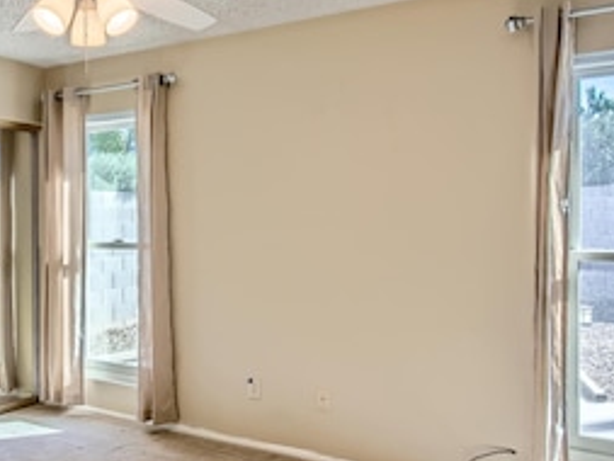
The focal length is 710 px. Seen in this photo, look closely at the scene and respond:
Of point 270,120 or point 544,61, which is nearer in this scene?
point 544,61

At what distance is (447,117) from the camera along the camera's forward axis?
4072mm

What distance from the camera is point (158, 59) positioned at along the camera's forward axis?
4.80m

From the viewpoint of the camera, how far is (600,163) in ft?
12.7

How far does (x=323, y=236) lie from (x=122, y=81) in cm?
186

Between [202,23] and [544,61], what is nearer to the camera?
[202,23]

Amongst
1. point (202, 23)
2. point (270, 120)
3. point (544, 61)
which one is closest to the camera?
point (202, 23)

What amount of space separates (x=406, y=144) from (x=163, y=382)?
218 centimetres

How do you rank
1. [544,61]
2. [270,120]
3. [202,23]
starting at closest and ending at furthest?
[202,23]
[544,61]
[270,120]

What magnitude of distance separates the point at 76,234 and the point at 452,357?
2.66m

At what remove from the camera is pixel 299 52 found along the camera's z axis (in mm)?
4409

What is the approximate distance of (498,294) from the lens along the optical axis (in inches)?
157

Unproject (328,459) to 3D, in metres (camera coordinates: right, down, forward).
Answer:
(0.08, 1.33, 4.39)

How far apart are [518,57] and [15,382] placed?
401 cm

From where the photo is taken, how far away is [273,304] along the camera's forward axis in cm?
454

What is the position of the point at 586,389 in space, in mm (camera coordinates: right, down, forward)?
(1263, 751, 3904)

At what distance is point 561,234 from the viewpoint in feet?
12.4

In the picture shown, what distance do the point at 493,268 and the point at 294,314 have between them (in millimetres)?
1153

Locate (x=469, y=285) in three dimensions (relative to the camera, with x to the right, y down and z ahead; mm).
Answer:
(785, 275, 4050)

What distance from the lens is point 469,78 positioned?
4019mm

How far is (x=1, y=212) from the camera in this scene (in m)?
5.00

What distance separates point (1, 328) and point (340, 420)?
2531 mm

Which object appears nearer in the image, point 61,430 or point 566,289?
point 566,289
